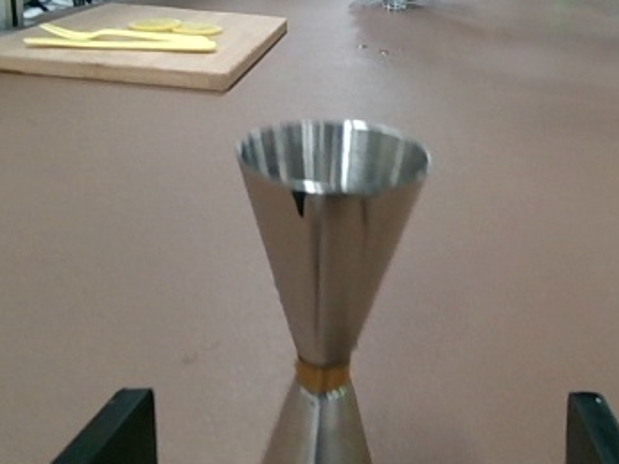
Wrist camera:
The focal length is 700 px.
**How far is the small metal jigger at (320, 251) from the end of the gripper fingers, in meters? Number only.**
0.039

